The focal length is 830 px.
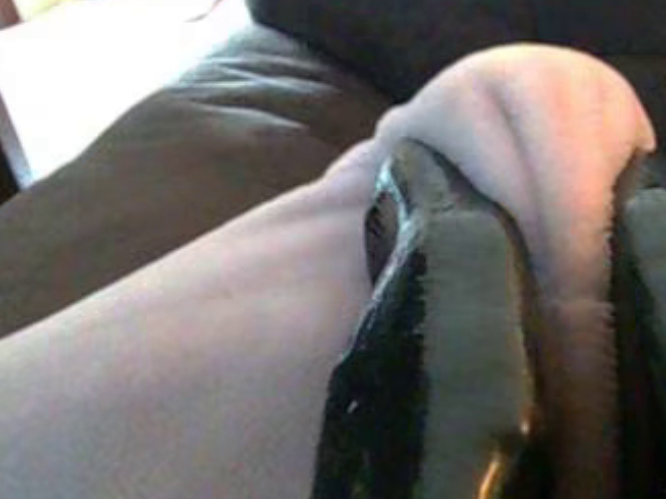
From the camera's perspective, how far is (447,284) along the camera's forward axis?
6.4cm

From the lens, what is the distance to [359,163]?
0.373 feet

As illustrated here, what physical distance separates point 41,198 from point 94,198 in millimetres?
39

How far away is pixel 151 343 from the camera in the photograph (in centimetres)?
10.5

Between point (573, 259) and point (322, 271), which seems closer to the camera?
point (573, 259)

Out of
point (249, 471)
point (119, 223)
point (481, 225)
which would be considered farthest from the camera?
point (119, 223)

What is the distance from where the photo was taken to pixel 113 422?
0.328 feet

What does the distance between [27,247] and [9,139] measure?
0.798 m

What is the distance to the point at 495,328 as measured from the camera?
0.197 ft

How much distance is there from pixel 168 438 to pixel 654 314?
0.058 m

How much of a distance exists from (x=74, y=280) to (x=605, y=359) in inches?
17.98

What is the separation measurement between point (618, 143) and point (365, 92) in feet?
2.105

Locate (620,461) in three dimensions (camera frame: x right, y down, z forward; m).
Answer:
(0.023, 0.017, 0.066)

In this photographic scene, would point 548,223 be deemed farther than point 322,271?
No

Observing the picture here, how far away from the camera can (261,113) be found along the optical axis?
2.148 feet

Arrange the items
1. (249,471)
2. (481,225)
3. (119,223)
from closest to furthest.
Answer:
(481,225), (249,471), (119,223)

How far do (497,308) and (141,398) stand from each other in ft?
0.175

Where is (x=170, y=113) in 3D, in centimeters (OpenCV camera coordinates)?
(-12.6, -10.7, 65.2)

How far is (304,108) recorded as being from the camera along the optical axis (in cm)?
67.1

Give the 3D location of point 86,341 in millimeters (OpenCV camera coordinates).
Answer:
(-31, 11, 111)

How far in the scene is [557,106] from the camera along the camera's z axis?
0.083m

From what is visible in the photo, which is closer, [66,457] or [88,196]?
[66,457]

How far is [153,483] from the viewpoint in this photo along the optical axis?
0.095 meters
